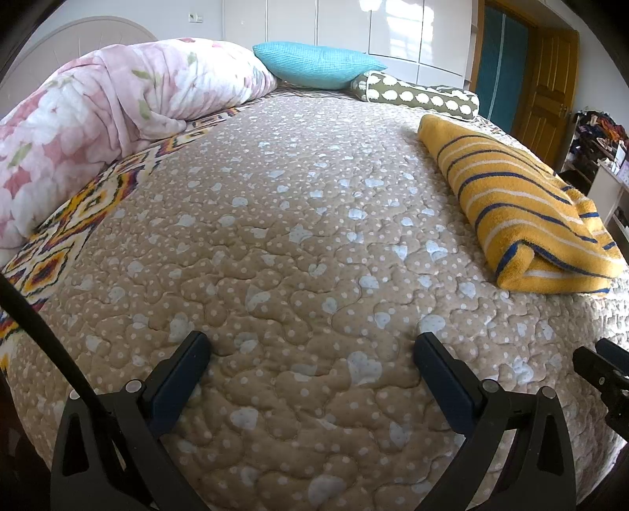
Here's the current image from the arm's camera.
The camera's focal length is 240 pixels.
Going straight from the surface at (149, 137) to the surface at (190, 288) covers 43.8 centimetres.
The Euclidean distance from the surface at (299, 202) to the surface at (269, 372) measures 13.6 centimetres.
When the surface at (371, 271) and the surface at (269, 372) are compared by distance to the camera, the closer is the surface at (269, 372).
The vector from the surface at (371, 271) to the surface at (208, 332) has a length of 9.8 centimetres.
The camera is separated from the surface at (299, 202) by 19.2 centimetres.
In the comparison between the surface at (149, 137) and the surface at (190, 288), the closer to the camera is the surface at (190, 288).
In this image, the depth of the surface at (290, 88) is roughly 81.9 centimetres.
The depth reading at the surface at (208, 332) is 11.0 centimetres.
